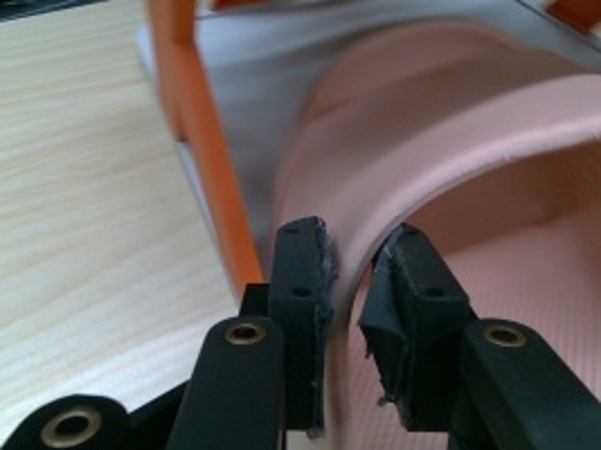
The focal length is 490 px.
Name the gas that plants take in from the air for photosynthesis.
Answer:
Plants take in carbon dioxide for photosynthesis.
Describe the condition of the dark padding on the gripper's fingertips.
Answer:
The padding looks worn, with ragged, torn edges.
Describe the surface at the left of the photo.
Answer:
Pale, light-coloured wood grain
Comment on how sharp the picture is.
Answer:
The picture is rather soft and slightly blurry, with little fine detail.
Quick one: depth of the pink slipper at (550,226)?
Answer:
about 17.8 cm
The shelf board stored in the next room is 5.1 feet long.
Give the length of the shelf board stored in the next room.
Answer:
5.1 feet
